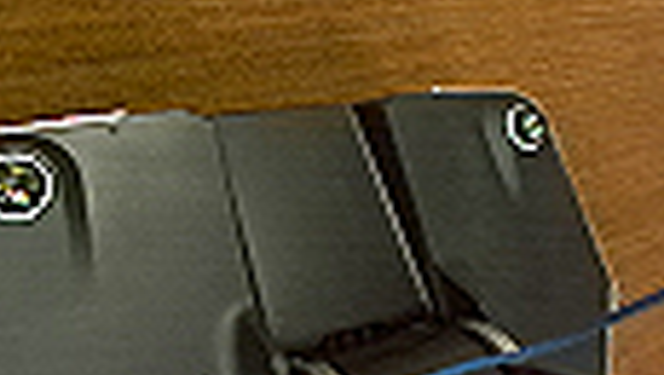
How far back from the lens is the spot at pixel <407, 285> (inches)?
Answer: 21.6
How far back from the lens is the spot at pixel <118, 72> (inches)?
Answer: 29.2
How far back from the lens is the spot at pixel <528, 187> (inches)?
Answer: 24.6
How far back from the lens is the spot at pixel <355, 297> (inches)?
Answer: 20.5
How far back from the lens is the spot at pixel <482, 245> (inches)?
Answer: 22.5
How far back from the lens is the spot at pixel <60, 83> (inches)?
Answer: 28.2
